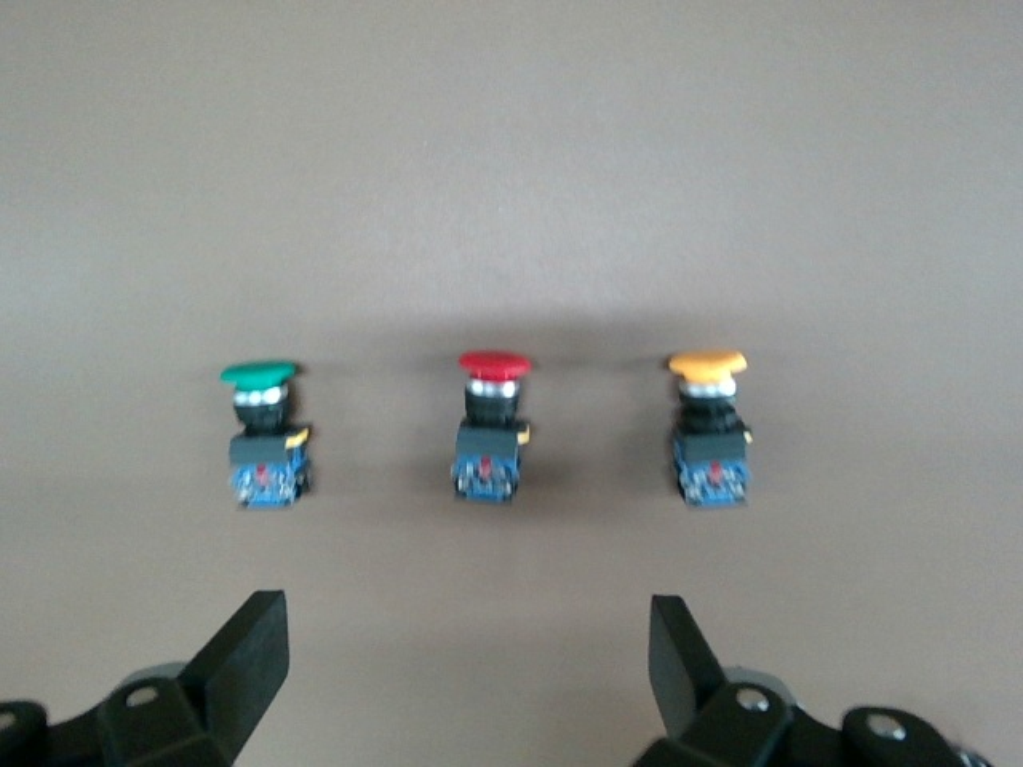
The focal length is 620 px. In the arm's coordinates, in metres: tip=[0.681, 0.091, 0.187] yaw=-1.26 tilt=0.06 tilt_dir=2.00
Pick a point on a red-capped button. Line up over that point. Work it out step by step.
Red-capped button: pixel (488, 366)
Going straight down, the gripper lands at: (510, 458)
Offset right in the image ≈ -0.010 m
Offset up in the image ≈ 0.050 m
Image right, in the arm's axes = (cos(yaw), sin(yaw)) = (cos(-1.26), sin(-1.26)) = (0.306, -0.952)
Image up, in the arm's axes = (-sin(yaw), cos(yaw)) = (0.952, 0.306)
Move = offset right × image right + offset up × image up = -0.010 × (0.306, -0.952) + 0.050 × (0.952, 0.306) = (0.045, 0.025) m
New position = tip + move = (0.681, 0.091) + (0.045, 0.025) = (0.726, 0.116) m
Length of the move = √(0.045² + 0.025²) = 0.051 m
Lined up before the move (within 0.02 m)? 0.051 ≥ 0.02, so no
